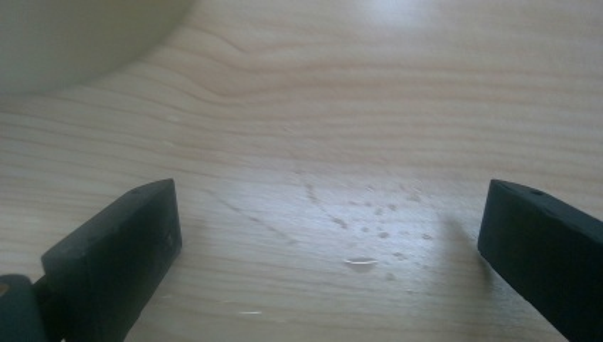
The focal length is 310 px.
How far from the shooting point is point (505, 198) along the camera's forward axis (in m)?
0.08

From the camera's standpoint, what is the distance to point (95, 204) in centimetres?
10.9

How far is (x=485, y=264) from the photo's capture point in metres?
0.10

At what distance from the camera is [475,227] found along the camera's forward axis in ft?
0.36

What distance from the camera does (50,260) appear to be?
0.05 metres

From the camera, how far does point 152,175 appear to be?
114 millimetres

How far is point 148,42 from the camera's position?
0.463ft

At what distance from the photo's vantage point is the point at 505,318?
0.317 feet
